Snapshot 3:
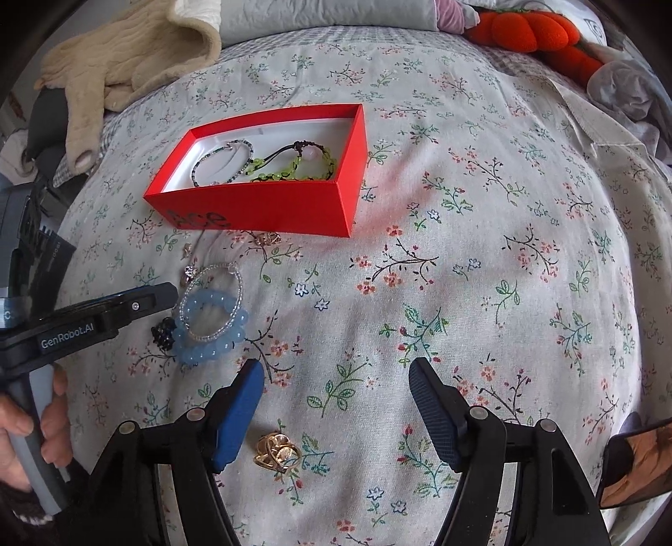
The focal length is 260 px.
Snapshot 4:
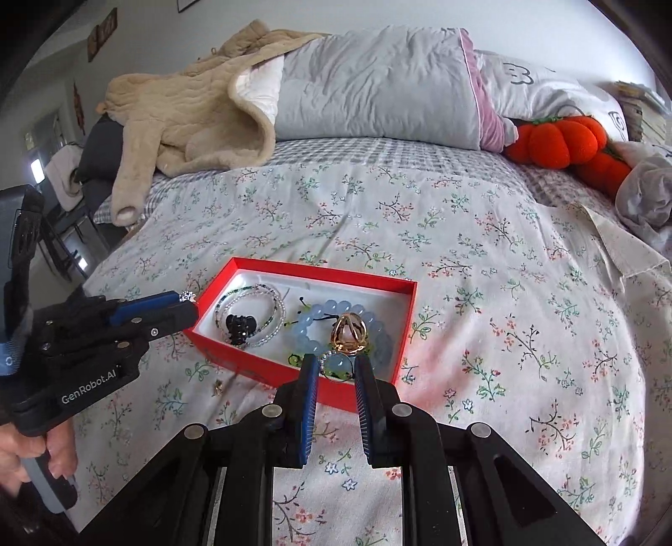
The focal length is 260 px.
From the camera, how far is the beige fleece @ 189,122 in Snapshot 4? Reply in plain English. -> Somewhere near 678 millimetres.
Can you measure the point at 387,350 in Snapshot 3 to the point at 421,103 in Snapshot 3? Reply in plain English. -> Roughly 307 millimetres.
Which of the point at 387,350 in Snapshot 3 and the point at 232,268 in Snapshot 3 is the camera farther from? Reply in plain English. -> The point at 232,268 in Snapshot 3, it's more distant.
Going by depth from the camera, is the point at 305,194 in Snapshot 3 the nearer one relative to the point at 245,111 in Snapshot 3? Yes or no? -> yes
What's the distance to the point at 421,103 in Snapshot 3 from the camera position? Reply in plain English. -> Roughly 252 millimetres.
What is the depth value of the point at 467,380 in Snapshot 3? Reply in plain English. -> About 139 millimetres from the camera.
